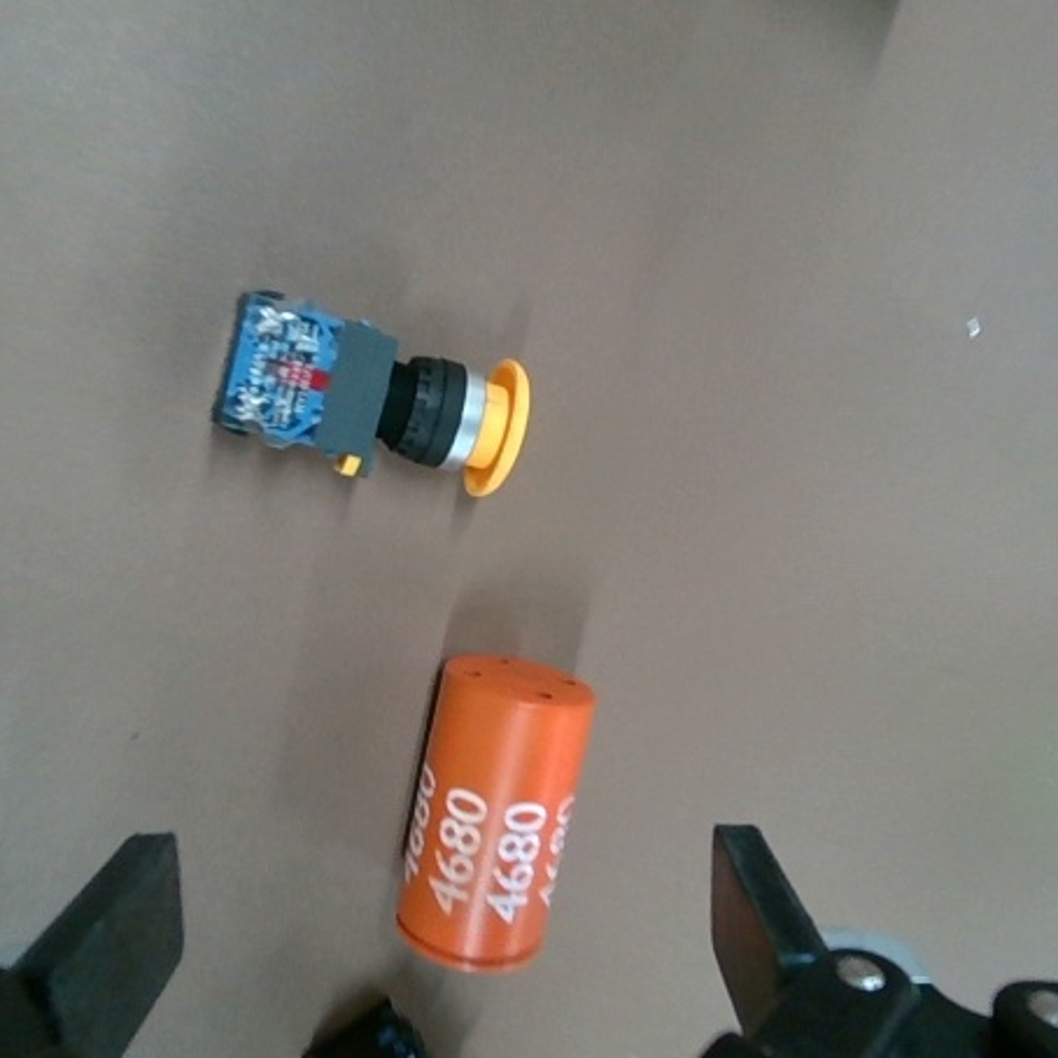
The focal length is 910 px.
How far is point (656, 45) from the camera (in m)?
0.27
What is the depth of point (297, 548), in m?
0.26
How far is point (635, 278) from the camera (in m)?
0.28
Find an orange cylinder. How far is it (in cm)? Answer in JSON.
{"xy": [509, 737], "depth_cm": 24.9}
